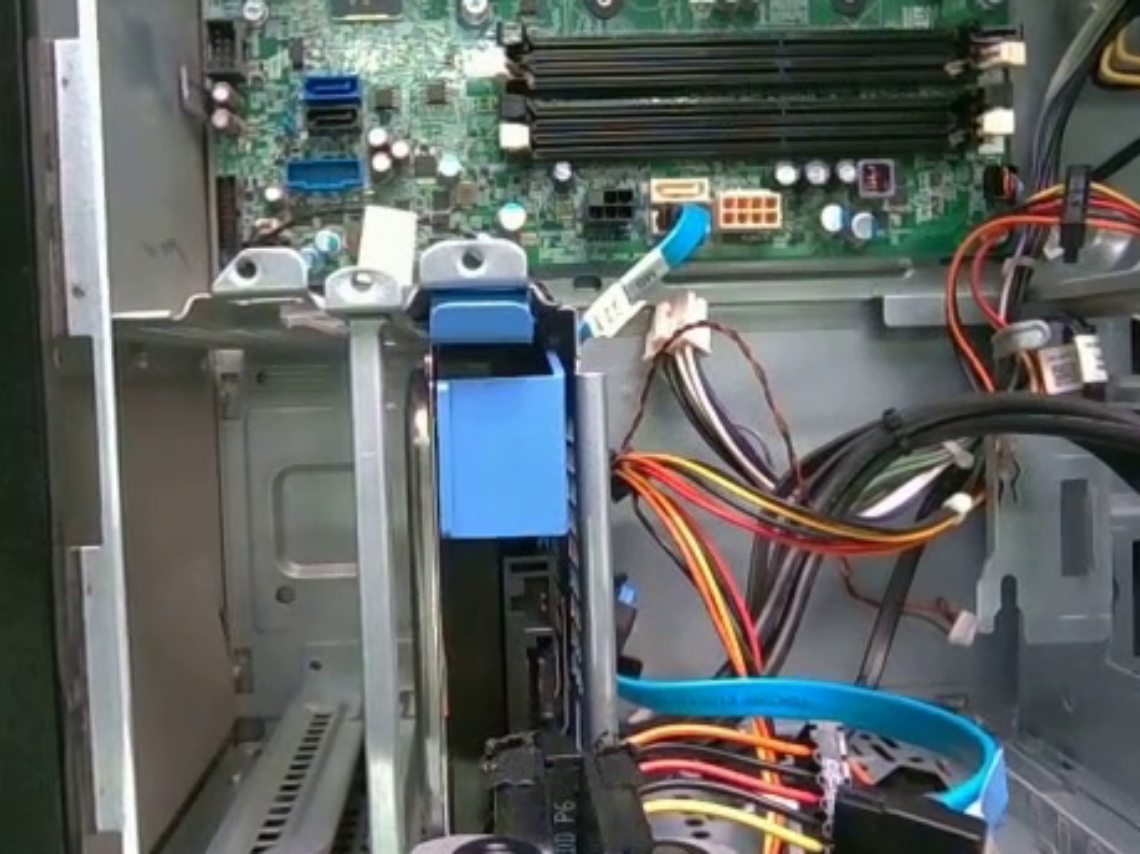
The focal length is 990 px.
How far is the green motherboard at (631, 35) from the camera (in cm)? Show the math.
Physical span ≈ 22.9 cm
Opposite edges: (207, 35), (969, 35)
Span in the image = 969 - 207 = 762 px
Distance = focal length × physical span / span in the image = 990 × 22.9 / 762 = 29.8 cm
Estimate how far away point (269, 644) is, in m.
0.318
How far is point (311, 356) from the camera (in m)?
0.314
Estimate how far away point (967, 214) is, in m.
0.306
